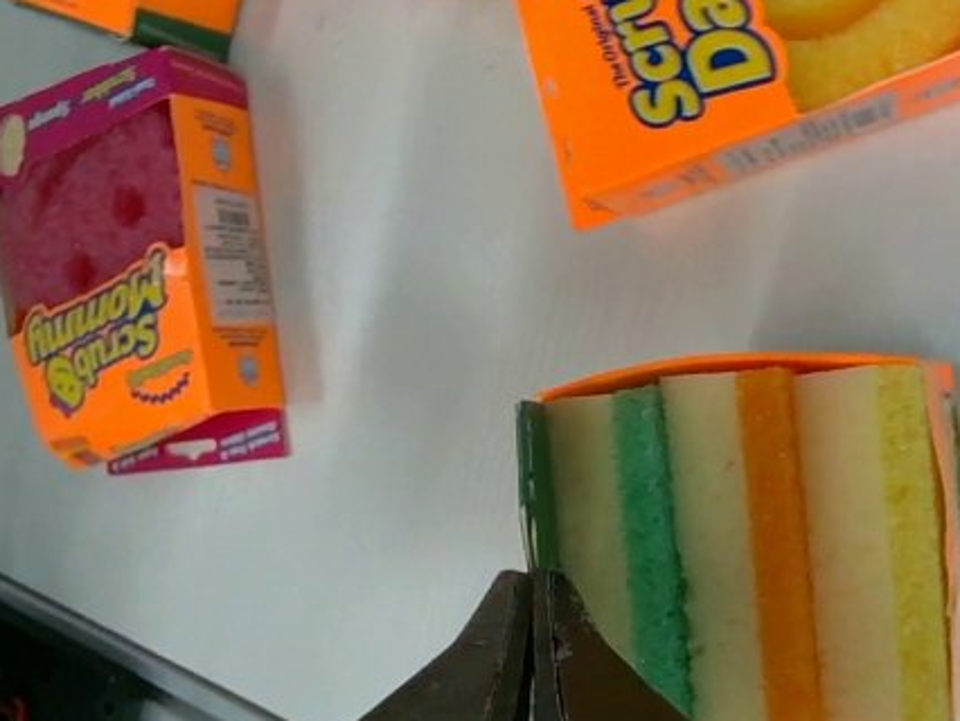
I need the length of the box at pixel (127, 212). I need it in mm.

157 mm.

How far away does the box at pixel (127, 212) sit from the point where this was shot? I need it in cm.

32.2 cm.

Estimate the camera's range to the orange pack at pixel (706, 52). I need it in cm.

23.9 cm.

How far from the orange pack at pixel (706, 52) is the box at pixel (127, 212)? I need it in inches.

8.5 in.

